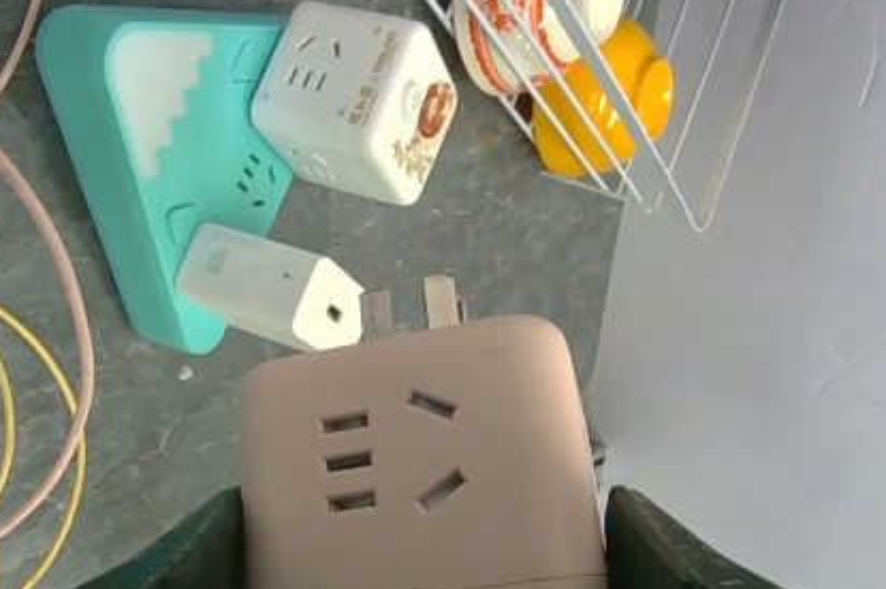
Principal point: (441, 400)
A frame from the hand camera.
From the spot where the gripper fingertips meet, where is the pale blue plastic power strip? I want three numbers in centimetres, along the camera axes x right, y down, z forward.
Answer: -9.5, -12.4, 13.0
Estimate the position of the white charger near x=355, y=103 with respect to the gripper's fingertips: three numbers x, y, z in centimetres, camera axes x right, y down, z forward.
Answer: -3.0, -12.7, 15.7
